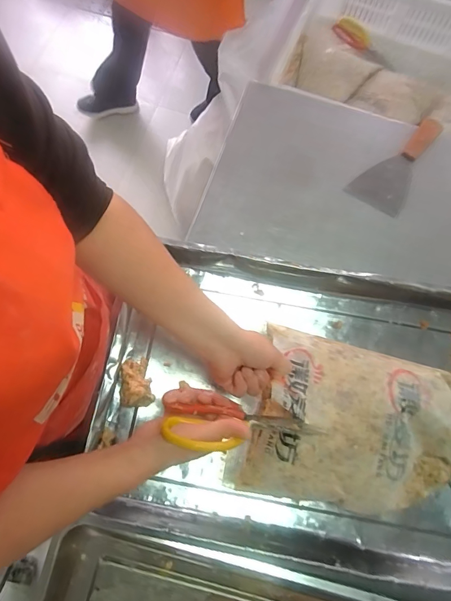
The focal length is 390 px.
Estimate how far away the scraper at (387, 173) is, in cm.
68.0
